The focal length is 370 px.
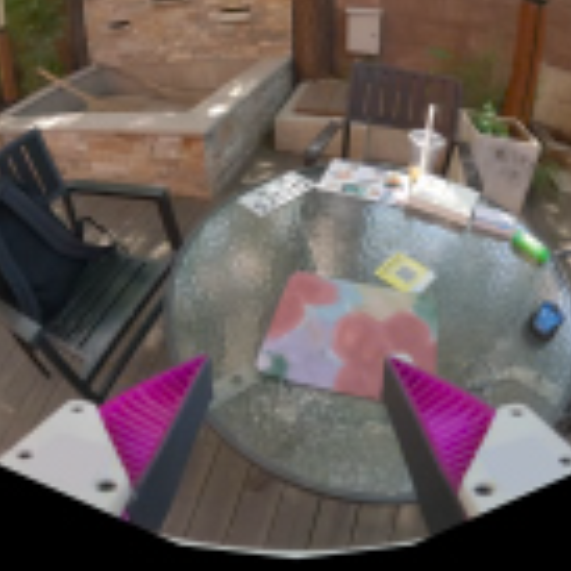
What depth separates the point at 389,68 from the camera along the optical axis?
3.988 ft

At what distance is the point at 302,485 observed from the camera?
0.38 meters

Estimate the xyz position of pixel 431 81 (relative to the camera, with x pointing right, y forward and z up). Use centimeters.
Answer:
(58.0, 118.9, 78.6)

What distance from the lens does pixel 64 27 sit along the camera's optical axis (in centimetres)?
274.7

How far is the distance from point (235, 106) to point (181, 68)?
182.9 cm

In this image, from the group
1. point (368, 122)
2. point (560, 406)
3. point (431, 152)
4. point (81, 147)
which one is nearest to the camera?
point (560, 406)

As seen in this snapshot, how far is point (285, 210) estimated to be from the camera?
75.3cm

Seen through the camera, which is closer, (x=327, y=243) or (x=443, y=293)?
(x=443, y=293)

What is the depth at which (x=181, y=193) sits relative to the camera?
205.6 centimetres

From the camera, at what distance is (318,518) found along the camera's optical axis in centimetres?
91.8

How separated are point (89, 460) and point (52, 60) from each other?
4.55 m

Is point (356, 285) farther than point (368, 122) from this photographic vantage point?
No

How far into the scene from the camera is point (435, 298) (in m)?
0.58

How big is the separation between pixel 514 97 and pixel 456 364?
226.5 centimetres

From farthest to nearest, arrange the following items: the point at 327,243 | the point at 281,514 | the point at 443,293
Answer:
the point at 281,514 → the point at 327,243 → the point at 443,293

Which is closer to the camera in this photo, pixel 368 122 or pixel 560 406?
pixel 560 406

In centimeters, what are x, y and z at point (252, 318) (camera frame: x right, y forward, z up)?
(-5.1, 56.2, -5.2)

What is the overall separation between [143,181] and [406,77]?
1614 mm

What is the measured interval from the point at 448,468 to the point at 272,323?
1.571 feet

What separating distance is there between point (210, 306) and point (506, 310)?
1.642 feet

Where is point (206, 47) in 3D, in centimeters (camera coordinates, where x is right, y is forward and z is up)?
(-81.6, 299.5, 231.1)

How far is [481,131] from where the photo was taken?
172.5 cm

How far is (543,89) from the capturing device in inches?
95.71
